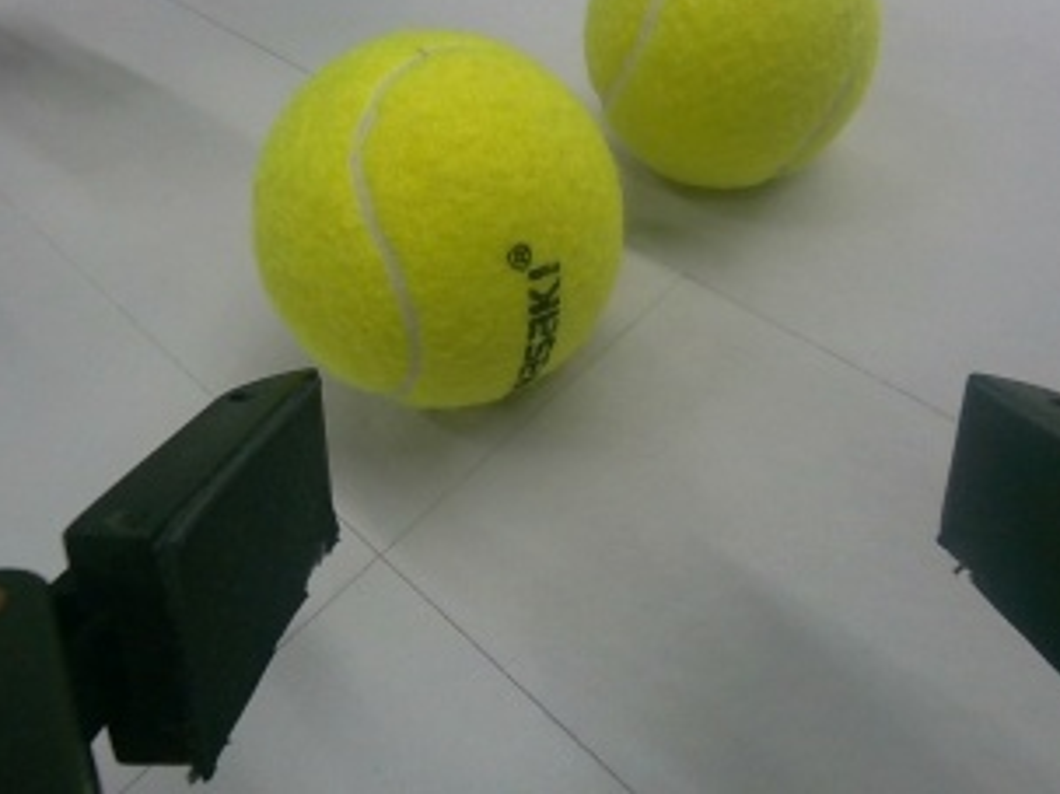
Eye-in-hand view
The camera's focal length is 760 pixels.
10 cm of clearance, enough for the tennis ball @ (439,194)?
yes

